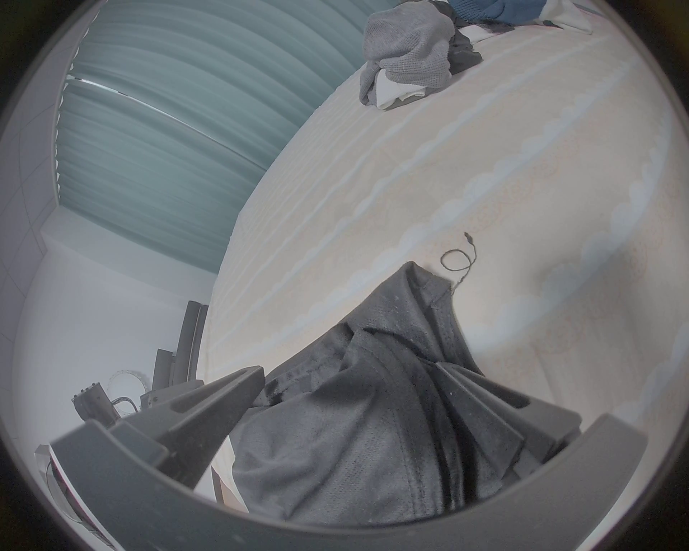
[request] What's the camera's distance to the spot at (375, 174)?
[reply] approx. 7 in
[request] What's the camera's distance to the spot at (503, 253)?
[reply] approx. 3 in
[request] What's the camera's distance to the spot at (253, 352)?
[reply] approx. 10 in
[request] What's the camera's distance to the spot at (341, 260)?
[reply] approx. 7 in
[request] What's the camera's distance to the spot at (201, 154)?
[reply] approx. 42 in
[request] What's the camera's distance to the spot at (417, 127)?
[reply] approx. 6 in
